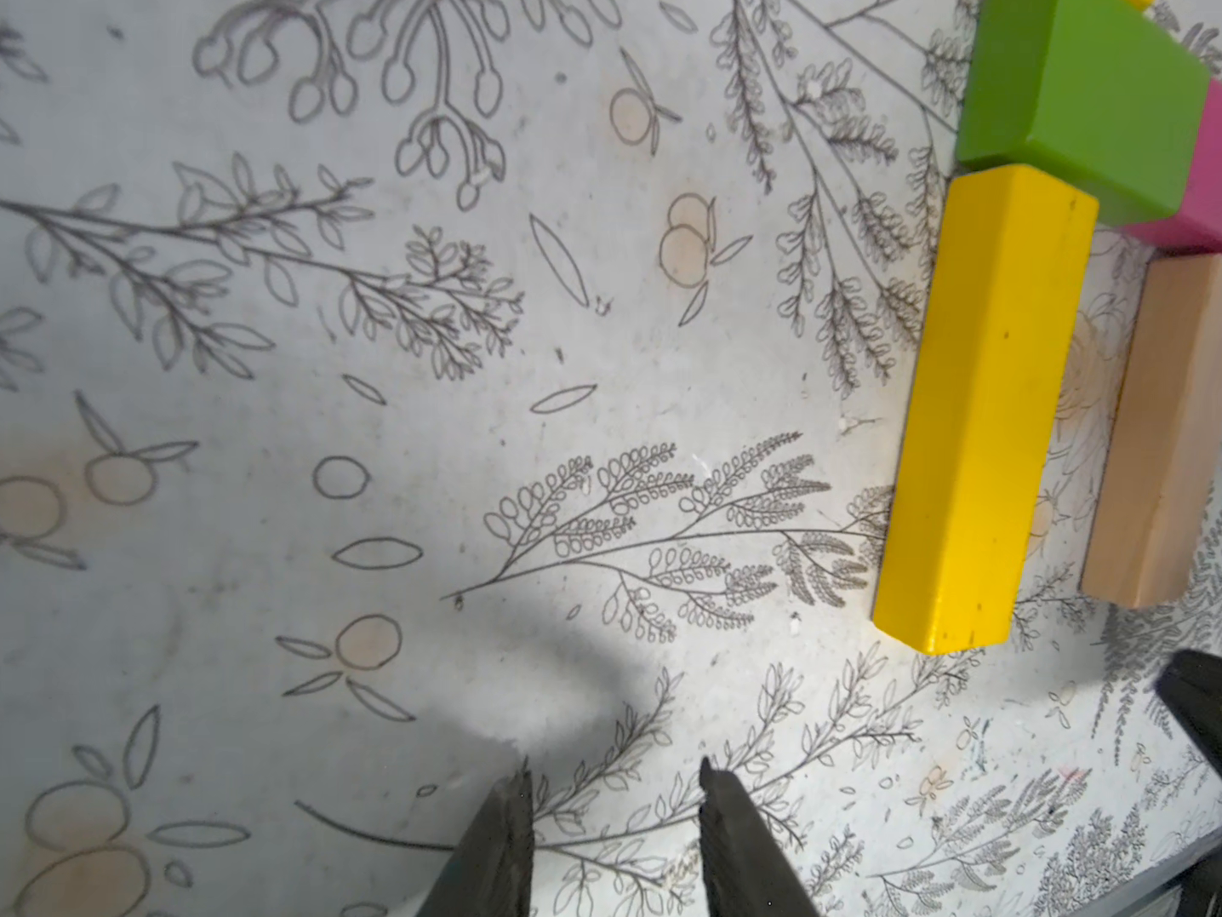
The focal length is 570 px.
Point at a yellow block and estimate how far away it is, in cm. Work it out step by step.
Position in the image: (1019, 222)
Edge pixels: (912, 396), (1052, 424)
Apparent size = √((1052 - 912)² + (424 - 396)²) = 143 px
Physical size ≈ 2.9 cm
Depth = focal length · physical size / apparent size = 570 · 2.9 / 143 = 11.6 cm
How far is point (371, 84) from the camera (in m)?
0.070
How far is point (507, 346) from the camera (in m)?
0.083
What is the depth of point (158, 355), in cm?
6.5
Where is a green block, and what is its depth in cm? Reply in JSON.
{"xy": [1087, 91], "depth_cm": 10.7}
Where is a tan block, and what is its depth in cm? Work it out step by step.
Position in the image: (1195, 314)
Edge pixels: (1117, 417), (1220, 442)
Apparent size = √((1220 - 1117)² + (442 - 417)²) = 106 px
Physical size ≈ 3.0 cm
Depth = focal length · physical size / apparent size = 570 · 3.0 / 106 = 16.1 cm
